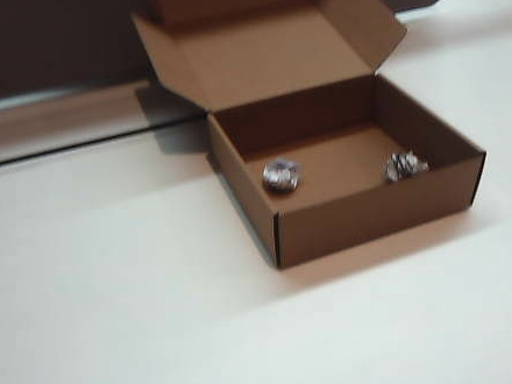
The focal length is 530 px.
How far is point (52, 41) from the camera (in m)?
0.678
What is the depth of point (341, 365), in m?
0.386
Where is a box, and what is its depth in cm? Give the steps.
Location: (277, 42)
Edge pixels: (214, 155), (403, 35)
Size in pixels = √((403 - 214)² + (155 - 35)²) = 224 px
Physical size ≈ 25.2 cm
Depth = focal length · physical size / size in pixels = 530 · 25.2 / 224 = 59.6 cm
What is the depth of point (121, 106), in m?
0.700
